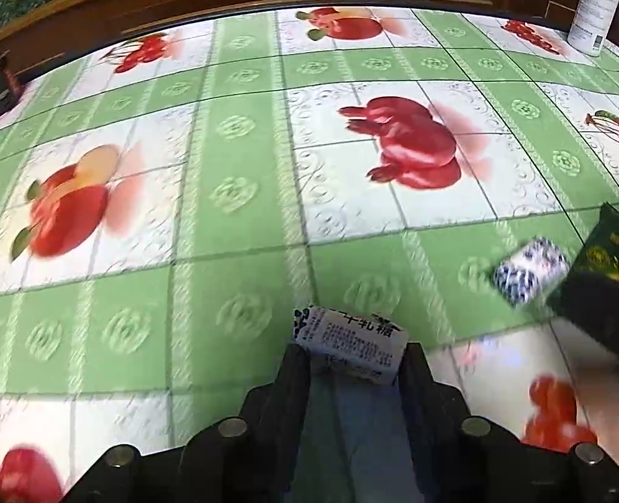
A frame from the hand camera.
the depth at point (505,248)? 16.1 centimetres.
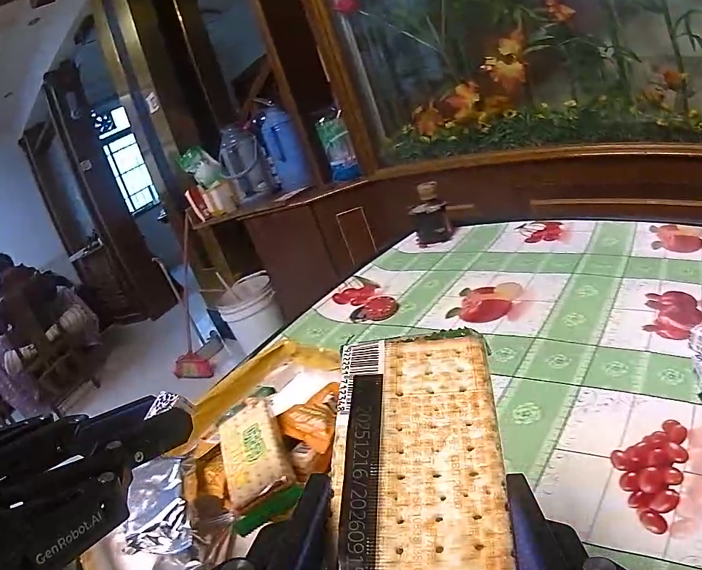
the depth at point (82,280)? 426.4 centimetres.
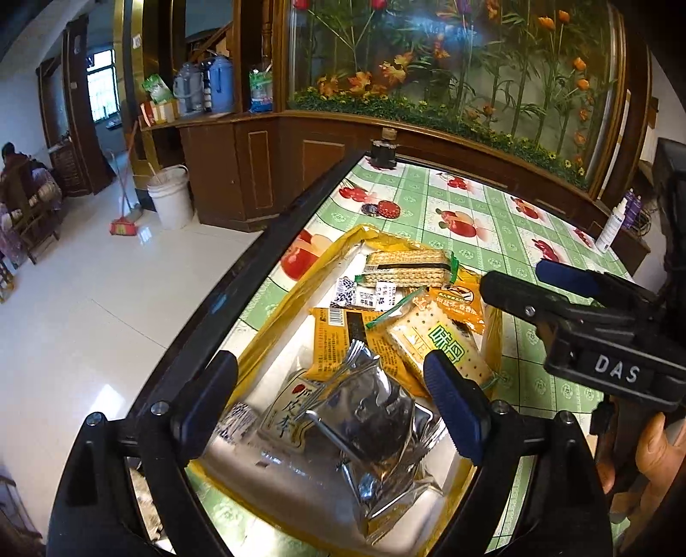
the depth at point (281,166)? 138.9 centimetres.
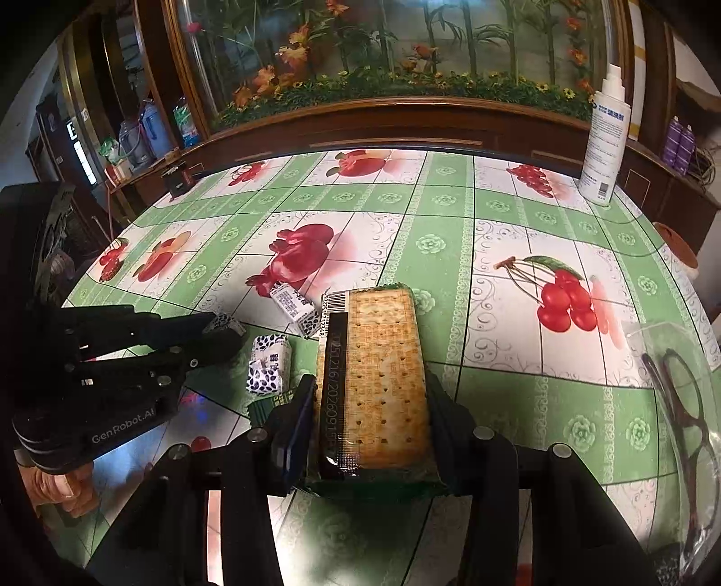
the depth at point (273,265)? 21.2 centimetres.
